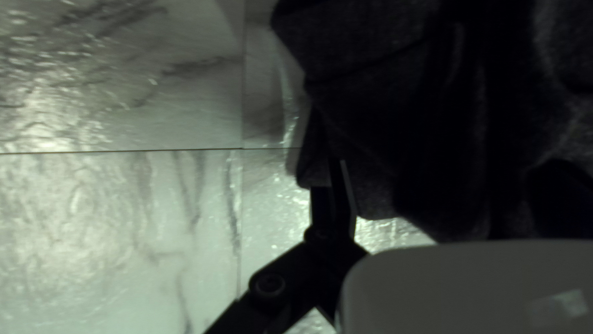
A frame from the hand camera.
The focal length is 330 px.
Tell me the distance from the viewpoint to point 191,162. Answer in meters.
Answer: 0.158 m
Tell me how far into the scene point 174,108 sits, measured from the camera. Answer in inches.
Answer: 5.8 in
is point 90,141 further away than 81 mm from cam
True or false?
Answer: True
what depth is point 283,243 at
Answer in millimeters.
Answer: 191 mm
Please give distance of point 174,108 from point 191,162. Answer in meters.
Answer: 0.026 m
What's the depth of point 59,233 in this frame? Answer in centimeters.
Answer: 15.3 cm
